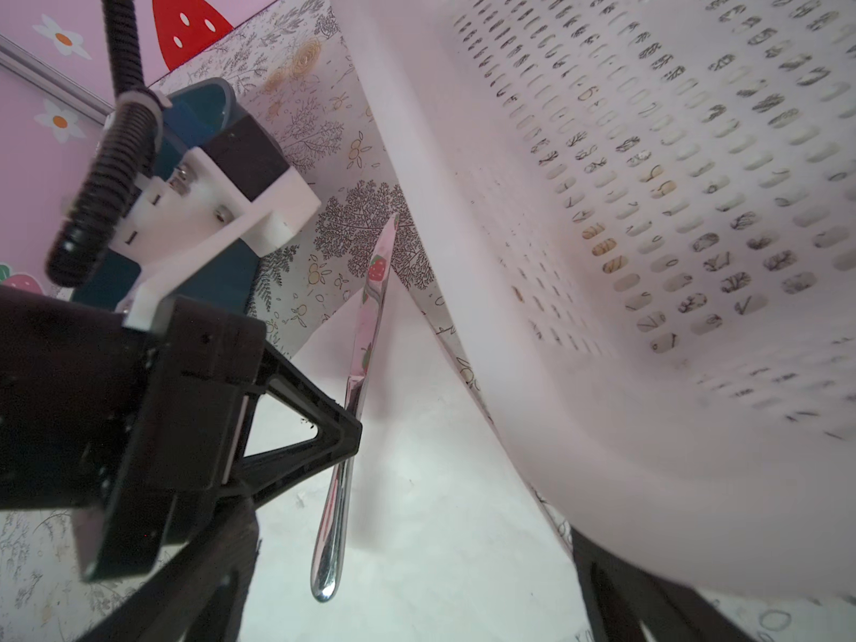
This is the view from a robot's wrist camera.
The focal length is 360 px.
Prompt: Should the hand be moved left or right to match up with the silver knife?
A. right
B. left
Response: B. left

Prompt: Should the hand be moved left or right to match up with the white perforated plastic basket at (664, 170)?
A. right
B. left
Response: A. right

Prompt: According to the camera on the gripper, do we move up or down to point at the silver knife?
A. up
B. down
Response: B. down

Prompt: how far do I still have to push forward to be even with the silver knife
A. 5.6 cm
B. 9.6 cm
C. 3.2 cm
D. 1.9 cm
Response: A. 5.6 cm

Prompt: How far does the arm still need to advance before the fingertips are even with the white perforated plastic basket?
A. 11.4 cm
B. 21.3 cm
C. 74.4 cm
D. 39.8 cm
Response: A. 11.4 cm

